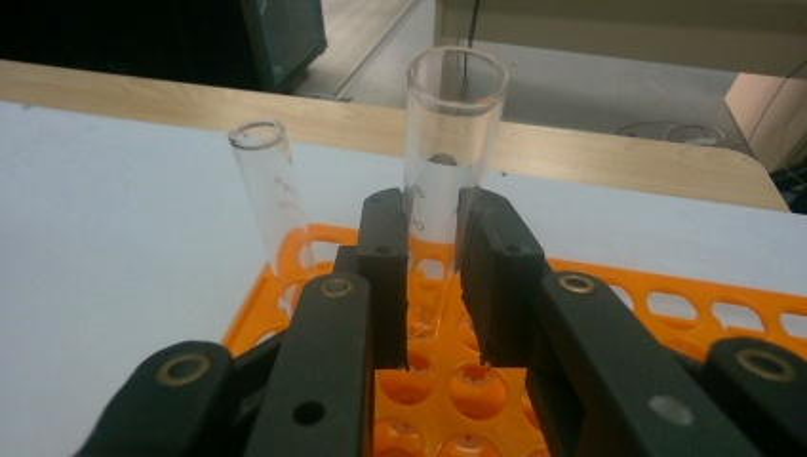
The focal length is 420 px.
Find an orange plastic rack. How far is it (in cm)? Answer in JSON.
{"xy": [452, 404], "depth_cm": 12.7}
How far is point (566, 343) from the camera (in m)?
0.06
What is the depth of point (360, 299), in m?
0.07
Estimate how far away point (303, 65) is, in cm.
175.1
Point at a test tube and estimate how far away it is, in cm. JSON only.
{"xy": [259, 139], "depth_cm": 11.1}
